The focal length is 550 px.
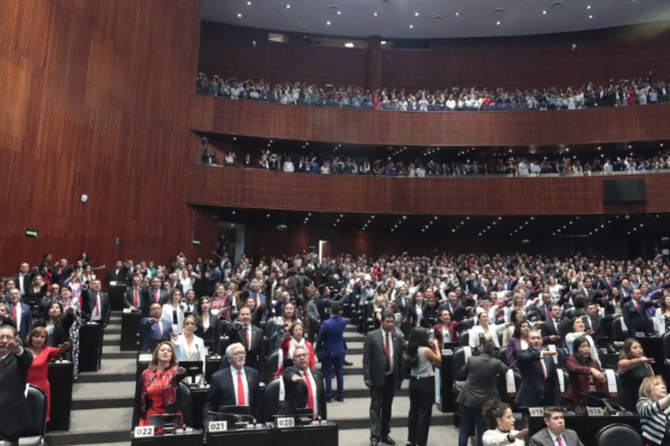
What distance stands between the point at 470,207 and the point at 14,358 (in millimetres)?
16716

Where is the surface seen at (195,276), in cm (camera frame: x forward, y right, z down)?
(1294, -326, 124)

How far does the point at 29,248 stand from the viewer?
11.7 meters

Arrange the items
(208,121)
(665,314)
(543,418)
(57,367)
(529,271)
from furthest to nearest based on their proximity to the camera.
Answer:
(208,121), (529,271), (665,314), (57,367), (543,418)

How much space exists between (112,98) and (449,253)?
1419 centimetres

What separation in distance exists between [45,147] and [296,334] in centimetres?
918

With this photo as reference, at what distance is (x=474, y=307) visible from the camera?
28.9ft

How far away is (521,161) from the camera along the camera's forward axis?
1993 centimetres

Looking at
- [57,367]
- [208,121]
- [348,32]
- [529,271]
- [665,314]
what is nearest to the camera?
[57,367]

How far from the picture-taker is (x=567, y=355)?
6.37m

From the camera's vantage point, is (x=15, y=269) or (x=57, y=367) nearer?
(x=57, y=367)

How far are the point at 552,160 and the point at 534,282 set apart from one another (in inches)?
372

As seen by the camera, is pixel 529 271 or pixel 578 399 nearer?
pixel 578 399

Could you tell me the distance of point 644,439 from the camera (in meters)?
4.15

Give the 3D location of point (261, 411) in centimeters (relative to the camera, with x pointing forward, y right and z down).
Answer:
(492, -66, 168)

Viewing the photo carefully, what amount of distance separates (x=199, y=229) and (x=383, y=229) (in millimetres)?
7702

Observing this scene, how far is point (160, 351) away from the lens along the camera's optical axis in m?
4.75

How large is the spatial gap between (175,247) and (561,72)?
16.8 m

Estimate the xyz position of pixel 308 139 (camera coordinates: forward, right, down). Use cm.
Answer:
(1935, -93, -295)

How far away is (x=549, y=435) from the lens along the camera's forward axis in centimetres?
436

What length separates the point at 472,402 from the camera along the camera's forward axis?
5340 mm

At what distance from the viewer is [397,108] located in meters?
20.1

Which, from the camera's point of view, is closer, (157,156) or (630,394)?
(630,394)
